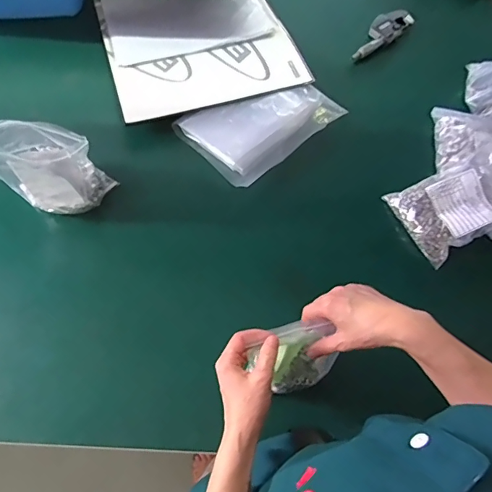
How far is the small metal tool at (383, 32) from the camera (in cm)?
83.1
